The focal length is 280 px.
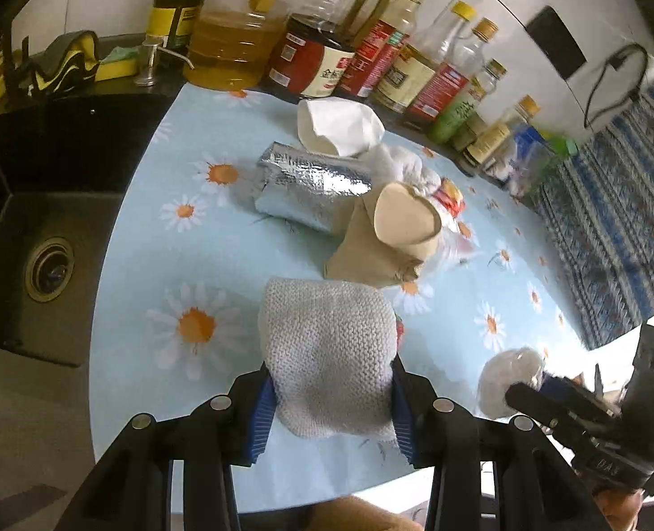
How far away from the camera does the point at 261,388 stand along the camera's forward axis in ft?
0.281

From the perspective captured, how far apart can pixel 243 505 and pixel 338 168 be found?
0.798 ft

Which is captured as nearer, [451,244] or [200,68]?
[451,244]

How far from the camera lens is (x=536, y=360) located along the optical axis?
144 millimetres

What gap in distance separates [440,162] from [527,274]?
0.248 m

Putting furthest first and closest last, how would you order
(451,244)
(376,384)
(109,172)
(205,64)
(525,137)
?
1. (525,137)
2. (109,172)
3. (205,64)
4. (451,244)
5. (376,384)

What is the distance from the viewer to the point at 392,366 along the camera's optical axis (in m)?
0.097

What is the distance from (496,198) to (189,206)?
53.9 centimetres

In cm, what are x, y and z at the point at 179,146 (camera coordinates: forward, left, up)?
(21.7, 13.9, 11.4)

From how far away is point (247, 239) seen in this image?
0.670ft

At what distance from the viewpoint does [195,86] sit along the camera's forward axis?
267 mm

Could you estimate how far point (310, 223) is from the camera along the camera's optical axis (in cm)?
21.8

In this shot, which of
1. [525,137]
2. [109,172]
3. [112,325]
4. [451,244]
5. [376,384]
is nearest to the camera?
[376,384]

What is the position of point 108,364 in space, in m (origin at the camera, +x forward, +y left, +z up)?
(0.122, 0.134, -0.057)

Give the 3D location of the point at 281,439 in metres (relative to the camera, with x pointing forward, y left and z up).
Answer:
(0.147, 0.030, -0.109)

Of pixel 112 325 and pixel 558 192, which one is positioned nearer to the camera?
pixel 112 325

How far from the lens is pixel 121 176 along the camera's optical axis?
0.322 metres

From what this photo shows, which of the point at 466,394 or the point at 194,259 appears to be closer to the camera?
the point at 194,259

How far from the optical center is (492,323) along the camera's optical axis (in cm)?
28.6

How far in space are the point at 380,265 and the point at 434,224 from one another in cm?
4.9

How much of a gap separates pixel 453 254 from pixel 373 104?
28.5 centimetres

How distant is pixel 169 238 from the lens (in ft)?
0.582

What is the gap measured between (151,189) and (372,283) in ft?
0.638
